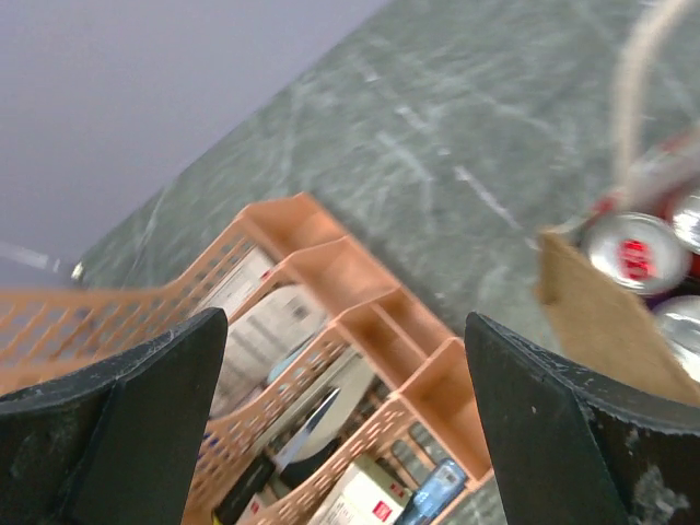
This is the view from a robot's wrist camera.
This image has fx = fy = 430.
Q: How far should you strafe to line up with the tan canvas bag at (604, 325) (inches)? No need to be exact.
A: right by 7
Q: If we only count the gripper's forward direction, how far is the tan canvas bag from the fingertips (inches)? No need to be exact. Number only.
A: 3
